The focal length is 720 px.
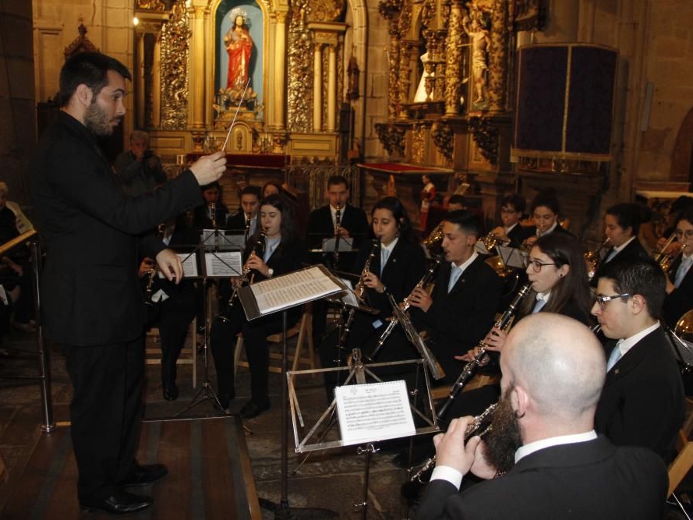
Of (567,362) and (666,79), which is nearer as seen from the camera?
(567,362)

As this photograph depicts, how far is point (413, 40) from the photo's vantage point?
12.6 metres

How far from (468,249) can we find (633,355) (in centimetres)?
176

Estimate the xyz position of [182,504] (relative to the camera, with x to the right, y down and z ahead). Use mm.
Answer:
(-699, 1040, 3067)

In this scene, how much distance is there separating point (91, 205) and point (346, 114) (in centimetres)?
1274

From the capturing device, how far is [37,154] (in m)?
2.72

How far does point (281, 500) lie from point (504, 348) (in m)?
2.01

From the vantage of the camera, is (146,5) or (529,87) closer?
(529,87)

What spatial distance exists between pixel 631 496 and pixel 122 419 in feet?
6.59

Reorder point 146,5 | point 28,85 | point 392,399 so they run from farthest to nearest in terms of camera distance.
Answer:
point 146,5 → point 28,85 → point 392,399

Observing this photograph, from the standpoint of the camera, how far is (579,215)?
25.7ft

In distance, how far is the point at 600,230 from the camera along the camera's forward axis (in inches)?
301

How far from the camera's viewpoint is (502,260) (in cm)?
553

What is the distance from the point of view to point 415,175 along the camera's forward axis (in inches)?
414

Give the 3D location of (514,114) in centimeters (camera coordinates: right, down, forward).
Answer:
(177, -152, 758)

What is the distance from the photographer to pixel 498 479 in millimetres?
1574

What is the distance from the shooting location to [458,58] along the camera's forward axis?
10291mm

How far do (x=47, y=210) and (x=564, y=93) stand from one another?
5.56m

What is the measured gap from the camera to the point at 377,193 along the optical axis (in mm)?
13849

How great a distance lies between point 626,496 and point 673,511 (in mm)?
2369

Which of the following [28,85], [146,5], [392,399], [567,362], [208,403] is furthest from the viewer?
[146,5]

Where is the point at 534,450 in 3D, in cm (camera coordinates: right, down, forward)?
(43, 44, 165)

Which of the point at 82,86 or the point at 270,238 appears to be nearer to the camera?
the point at 82,86
